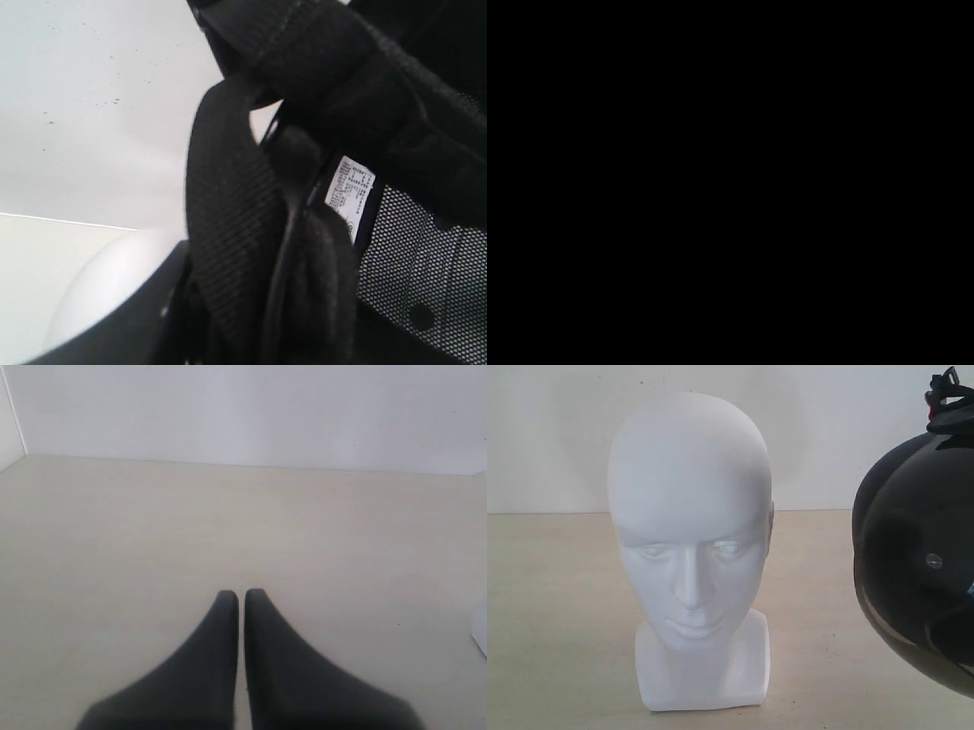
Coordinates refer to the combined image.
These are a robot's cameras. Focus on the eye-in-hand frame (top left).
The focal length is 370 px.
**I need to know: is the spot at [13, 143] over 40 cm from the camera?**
Yes

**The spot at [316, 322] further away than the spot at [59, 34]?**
No

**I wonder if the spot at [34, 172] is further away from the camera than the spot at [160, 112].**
Yes

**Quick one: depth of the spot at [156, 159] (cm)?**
I'd estimate 78.7 cm.

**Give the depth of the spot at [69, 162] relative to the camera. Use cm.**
Maybe 75.7 cm.

